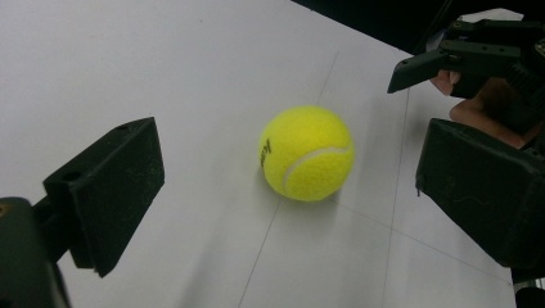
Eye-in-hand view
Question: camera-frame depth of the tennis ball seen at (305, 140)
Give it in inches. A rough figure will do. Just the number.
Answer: 7

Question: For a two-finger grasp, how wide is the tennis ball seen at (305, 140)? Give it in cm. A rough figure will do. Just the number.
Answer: 6

